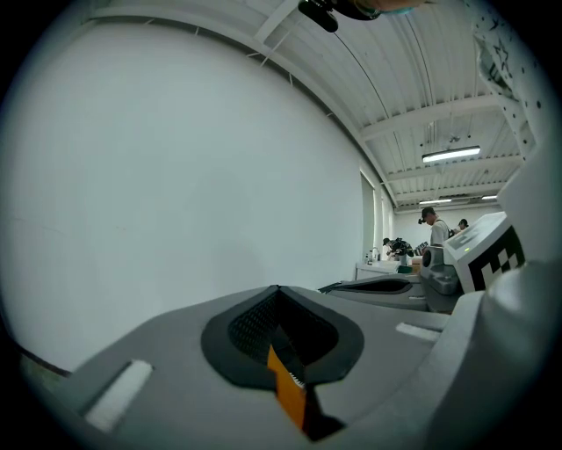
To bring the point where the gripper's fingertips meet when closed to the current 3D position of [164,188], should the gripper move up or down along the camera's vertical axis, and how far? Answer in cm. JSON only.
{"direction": "up", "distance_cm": 20.8}

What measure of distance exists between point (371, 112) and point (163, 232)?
250.3 cm

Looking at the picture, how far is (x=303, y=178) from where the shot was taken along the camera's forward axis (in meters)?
1.012

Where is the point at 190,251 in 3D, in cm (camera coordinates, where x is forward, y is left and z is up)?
(52.1, 40.4, -12.5)

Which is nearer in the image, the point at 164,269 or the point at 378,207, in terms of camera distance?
the point at 164,269

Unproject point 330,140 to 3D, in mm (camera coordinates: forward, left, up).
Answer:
(1373, -587, 998)

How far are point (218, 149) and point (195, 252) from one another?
0.535 meters

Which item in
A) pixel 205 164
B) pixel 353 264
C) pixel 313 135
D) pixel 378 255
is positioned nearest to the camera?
pixel 205 164

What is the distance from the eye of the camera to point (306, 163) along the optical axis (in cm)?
105.6

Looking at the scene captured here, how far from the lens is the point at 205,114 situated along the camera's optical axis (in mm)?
554

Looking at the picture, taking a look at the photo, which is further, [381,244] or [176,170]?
[381,244]

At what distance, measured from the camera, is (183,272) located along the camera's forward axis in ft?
1.606

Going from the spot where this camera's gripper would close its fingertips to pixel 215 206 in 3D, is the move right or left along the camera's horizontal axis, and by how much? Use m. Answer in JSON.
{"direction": "left", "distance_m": 0.328}

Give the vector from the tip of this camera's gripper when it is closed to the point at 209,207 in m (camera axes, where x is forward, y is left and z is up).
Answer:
(0.477, 0.352, 0.130)

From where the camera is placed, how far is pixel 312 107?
1216 mm

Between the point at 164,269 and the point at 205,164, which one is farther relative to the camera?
the point at 205,164

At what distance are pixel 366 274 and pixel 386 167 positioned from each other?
8.652 ft

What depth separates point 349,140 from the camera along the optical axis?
176.5 cm

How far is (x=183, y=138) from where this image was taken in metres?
0.499

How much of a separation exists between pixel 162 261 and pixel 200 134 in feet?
2.093

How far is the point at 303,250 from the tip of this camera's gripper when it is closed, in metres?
0.881

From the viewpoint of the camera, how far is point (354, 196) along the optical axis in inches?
64.56

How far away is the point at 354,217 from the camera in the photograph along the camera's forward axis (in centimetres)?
158.1

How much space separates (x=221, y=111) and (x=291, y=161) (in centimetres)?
58.8

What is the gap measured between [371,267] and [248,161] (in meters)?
1.740

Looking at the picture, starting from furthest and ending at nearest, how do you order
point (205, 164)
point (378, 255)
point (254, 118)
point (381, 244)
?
point (381, 244) → point (378, 255) → point (254, 118) → point (205, 164)

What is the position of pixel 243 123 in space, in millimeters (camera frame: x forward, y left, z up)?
(706, 238, 637)
